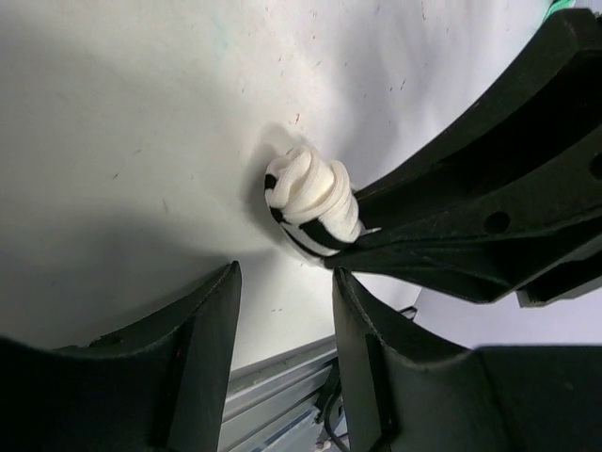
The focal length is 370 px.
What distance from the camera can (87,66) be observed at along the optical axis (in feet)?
0.255

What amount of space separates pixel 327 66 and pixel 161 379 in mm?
130

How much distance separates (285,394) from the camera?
10.49 inches

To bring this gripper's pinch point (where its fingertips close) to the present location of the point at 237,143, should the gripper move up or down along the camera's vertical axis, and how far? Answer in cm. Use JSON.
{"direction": "up", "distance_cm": 4.6}

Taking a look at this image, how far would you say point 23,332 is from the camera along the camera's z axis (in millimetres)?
90

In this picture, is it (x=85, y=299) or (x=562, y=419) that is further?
(x=85, y=299)

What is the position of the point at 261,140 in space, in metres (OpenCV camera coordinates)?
(-0.014, -0.032, 0.134)

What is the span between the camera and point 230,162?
0.126m

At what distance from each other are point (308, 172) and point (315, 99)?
4.2cm

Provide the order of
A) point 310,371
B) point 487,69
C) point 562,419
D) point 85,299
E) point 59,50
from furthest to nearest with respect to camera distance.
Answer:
1. point 487,69
2. point 310,371
3. point 85,299
4. point 59,50
5. point 562,419

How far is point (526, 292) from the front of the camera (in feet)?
0.511

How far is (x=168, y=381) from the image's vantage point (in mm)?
71

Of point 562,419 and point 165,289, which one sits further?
point 165,289

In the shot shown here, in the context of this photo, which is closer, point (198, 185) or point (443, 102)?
point (198, 185)

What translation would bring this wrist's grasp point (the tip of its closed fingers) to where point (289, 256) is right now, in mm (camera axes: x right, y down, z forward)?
(1, -3, 39)

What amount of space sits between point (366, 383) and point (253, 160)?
0.089 meters

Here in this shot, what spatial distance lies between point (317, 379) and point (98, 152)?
0.282 m

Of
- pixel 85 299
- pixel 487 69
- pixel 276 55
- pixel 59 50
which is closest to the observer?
pixel 59 50

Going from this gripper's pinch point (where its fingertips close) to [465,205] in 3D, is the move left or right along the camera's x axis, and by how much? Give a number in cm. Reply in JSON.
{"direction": "right", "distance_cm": 6.4}

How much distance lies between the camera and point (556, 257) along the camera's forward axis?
0.122m

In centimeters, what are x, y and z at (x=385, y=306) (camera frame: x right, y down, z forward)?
(2.3, 2.1, 10.0)

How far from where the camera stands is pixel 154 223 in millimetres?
109

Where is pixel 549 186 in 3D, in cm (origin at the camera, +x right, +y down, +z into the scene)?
(7.2, -1.2, 10.5)

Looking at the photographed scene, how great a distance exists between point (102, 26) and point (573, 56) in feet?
0.397

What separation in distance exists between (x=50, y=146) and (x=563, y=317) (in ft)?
2.304

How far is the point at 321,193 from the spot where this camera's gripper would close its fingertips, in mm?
39

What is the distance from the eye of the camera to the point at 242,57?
0.365ft
